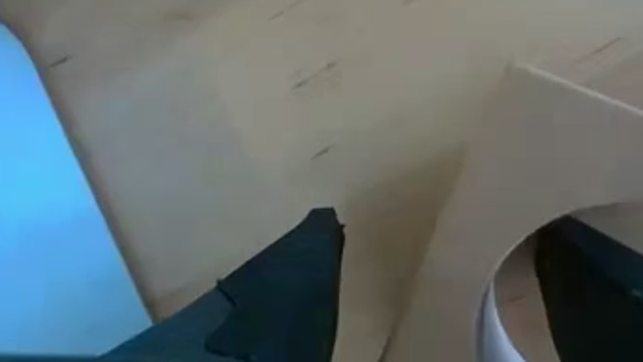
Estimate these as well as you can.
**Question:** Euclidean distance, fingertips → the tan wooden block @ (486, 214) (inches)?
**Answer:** 0.6 inches

